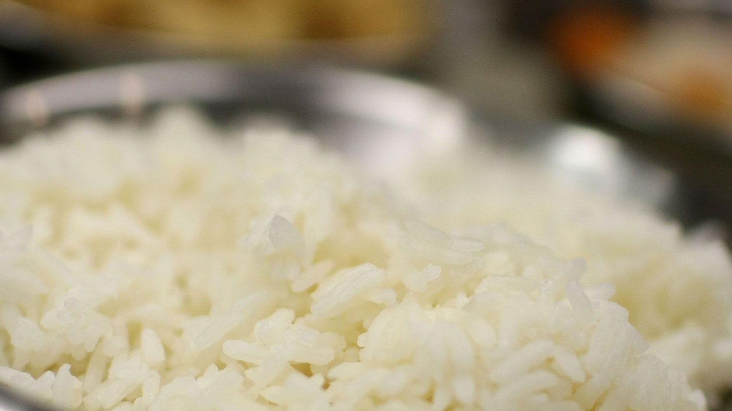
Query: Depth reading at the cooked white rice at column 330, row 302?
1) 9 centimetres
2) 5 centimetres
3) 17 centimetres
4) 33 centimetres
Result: 3
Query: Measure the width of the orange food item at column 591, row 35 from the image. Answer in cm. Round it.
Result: 2 centimetres
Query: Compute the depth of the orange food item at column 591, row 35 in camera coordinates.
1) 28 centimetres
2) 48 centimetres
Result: 1
